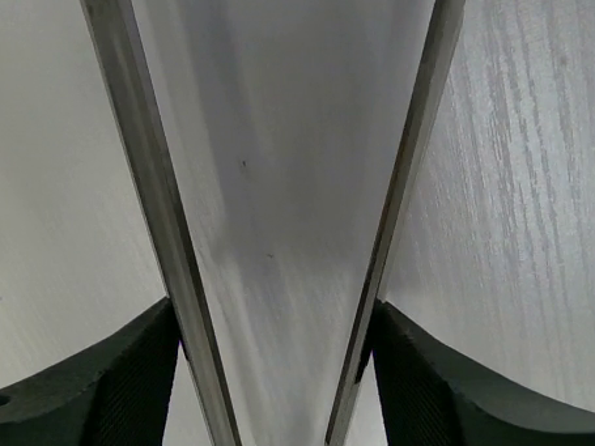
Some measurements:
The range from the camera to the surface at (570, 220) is 14.2 centimetres.
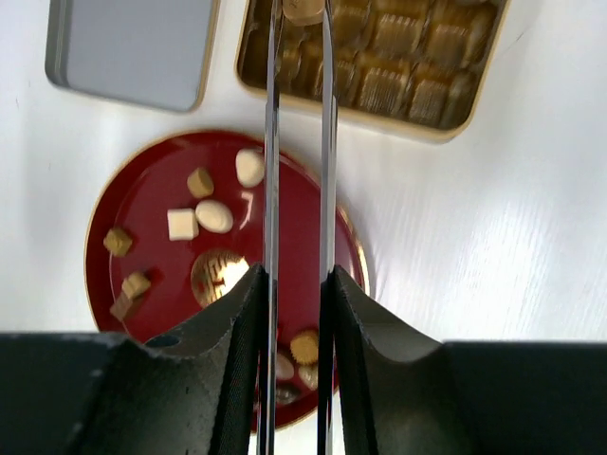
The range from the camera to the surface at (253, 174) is 33.6 centimetres.
